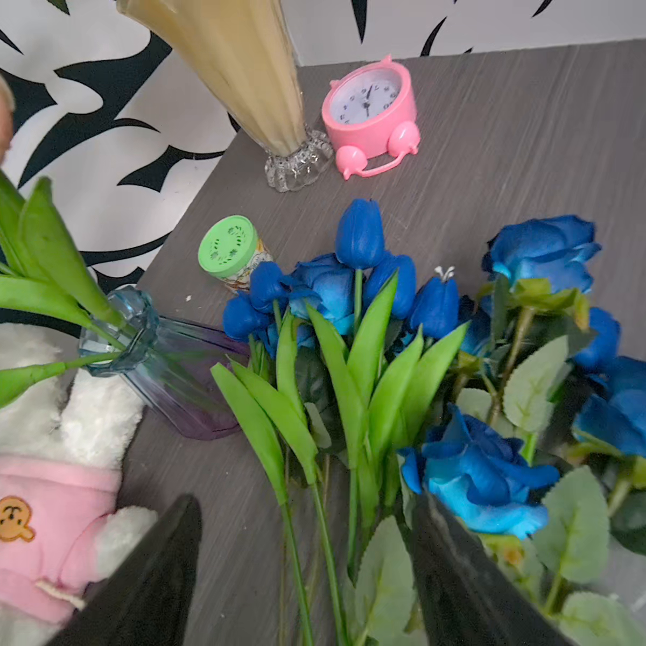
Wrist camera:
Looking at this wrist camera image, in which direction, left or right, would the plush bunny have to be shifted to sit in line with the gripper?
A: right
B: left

A

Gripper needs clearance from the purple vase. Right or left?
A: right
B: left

A

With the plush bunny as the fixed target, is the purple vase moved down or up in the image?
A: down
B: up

A

